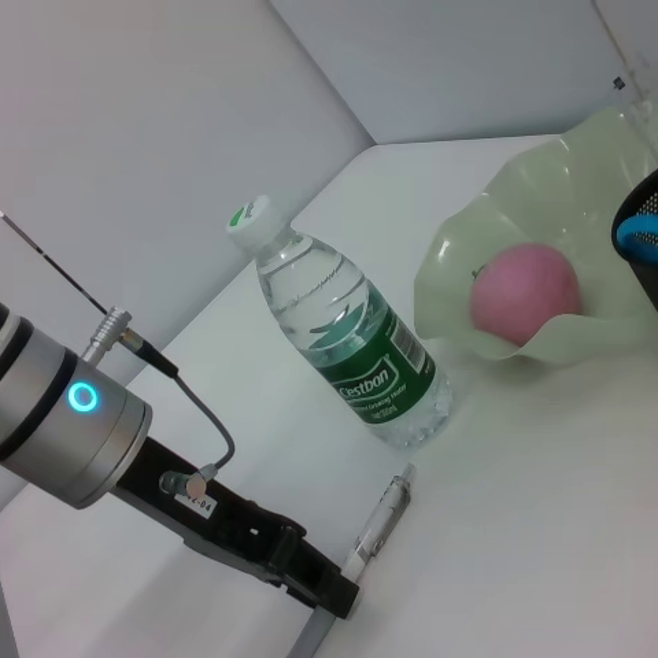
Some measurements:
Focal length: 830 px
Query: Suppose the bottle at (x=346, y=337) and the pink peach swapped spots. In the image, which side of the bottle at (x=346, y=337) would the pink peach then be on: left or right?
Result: Left
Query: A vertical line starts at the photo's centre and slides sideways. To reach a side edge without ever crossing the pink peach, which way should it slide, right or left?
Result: Left
